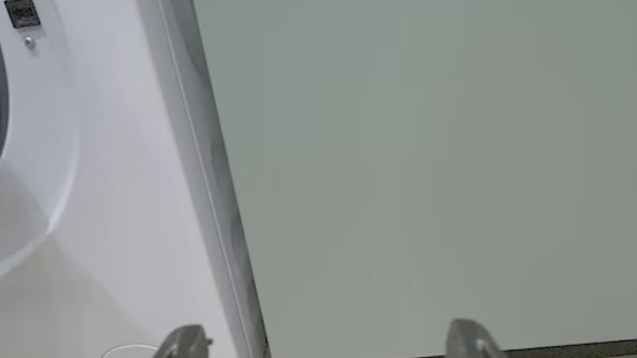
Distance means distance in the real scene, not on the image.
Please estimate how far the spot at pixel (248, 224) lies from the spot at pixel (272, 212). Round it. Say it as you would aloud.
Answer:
Three centimetres.
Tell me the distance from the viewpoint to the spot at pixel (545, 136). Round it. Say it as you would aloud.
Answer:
Fifty-one centimetres.
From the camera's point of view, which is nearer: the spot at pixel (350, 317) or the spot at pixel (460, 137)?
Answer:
The spot at pixel (460, 137).
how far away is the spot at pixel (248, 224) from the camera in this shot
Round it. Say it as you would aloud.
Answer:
Fifty-five centimetres.
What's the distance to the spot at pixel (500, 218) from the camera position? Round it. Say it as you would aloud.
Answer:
Fifty-five centimetres.
